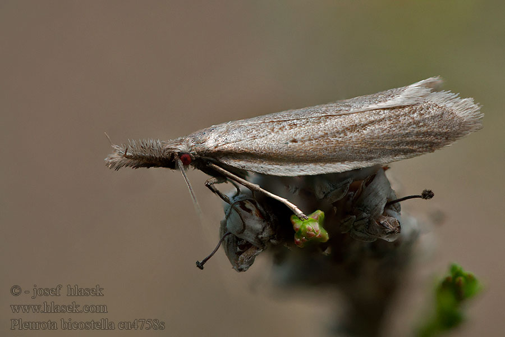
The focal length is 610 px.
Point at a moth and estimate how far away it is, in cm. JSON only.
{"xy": [315, 139], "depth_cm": 2.4}
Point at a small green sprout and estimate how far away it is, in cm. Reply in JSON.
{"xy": [310, 229], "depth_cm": 2.0}
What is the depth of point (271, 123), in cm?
2.5
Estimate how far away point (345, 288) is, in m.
0.025
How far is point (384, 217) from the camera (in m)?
0.022
